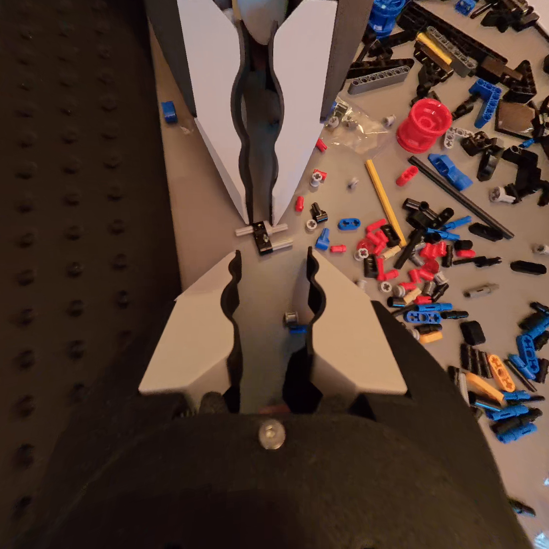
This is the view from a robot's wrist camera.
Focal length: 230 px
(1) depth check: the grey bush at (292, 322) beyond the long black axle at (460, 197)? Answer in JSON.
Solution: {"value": false}
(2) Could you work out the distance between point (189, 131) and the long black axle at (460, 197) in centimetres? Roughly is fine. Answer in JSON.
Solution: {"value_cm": 21}
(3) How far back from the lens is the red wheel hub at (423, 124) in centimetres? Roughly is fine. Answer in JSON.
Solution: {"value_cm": 18}
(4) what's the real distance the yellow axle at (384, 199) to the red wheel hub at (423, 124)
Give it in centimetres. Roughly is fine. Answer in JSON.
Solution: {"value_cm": 7}
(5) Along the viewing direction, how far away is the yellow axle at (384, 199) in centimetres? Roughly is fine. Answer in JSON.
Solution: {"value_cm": 17}
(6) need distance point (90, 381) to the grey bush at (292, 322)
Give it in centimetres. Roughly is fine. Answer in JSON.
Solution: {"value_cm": 11}
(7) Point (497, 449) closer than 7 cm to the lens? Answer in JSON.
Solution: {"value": false}
